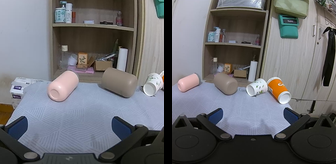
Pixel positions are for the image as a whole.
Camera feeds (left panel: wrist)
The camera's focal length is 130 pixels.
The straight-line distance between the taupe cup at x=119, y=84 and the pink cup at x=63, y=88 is 17.5 cm.
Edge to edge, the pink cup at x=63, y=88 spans 6.2 cm.
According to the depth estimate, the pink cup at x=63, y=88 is 35.3 cm from the camera.
